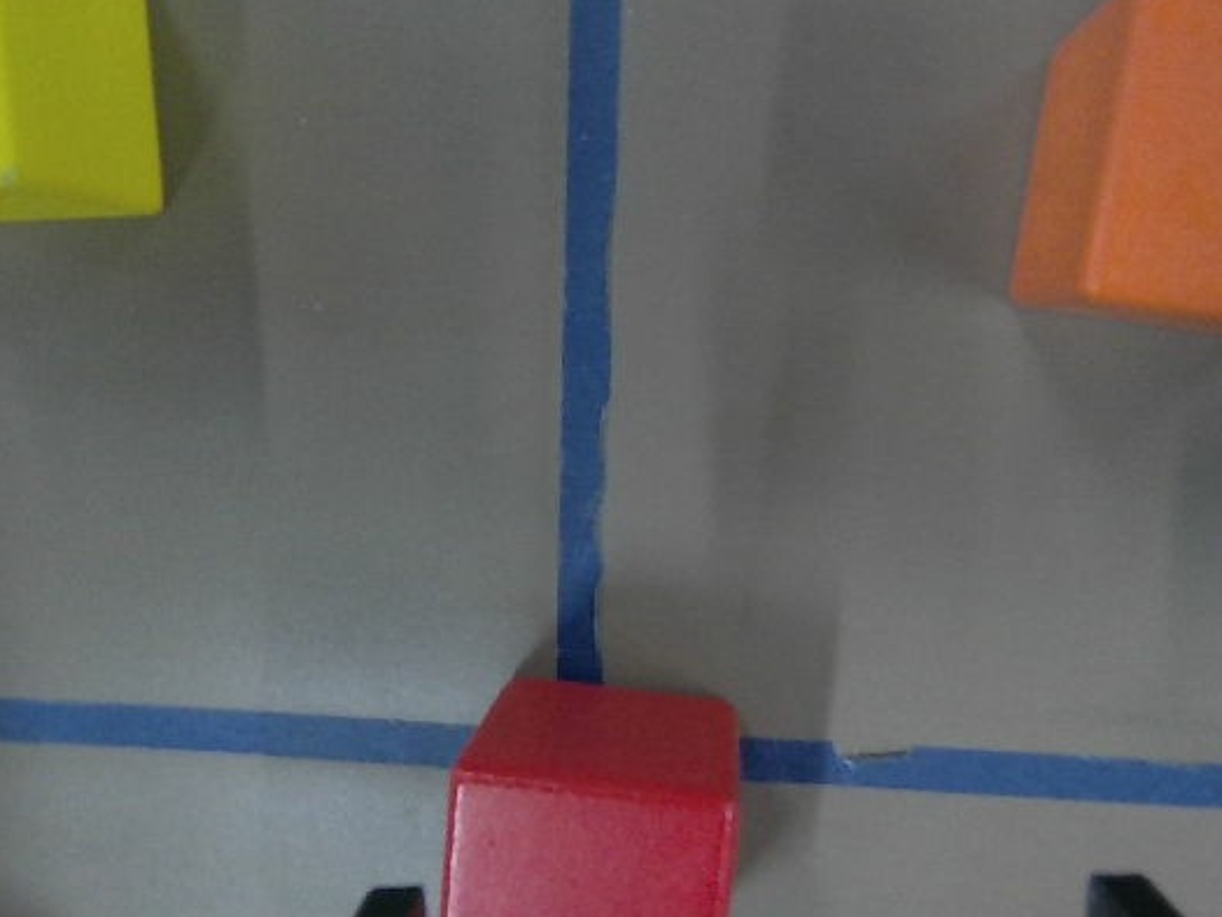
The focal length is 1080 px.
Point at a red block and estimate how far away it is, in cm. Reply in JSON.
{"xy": [595, 794], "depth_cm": 18.4}
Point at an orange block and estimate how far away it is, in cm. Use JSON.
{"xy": [1220, 185], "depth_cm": 16.0}
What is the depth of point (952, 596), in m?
0.222
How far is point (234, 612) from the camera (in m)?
0.232
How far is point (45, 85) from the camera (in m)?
0.177
